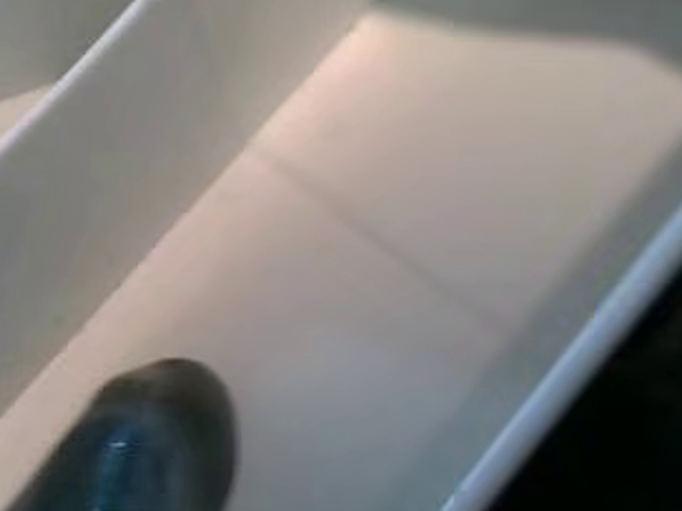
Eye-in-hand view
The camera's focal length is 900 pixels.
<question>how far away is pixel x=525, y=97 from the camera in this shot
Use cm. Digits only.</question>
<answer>13.1</answer>
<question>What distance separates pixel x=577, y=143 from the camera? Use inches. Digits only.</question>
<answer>4.9</answer>
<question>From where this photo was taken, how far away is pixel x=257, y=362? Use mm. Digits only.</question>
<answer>116</answer>
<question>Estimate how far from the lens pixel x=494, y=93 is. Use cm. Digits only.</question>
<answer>13.2</answer>
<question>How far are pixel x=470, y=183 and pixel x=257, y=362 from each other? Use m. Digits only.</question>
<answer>0.039</answer>
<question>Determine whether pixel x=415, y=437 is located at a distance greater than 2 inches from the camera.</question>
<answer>yes</answer>
